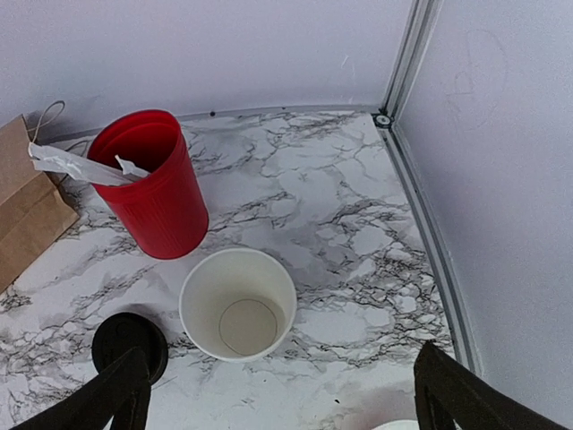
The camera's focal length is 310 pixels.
Q1. Would cropping away the right half of the photo leave the round black plastic lid in it? Format: JSON
A1. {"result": "yes"}

Q2. To get the round black plastic lid more centred, should the arm rotate the camera a bit right? Format: JSON
A2. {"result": "no"}

Q3. Where would the brown paper bag seen at (34,214) land, bottom or top, once the image is given a quarter-turn clockwise? Format: JSON
A3. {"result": "top"}

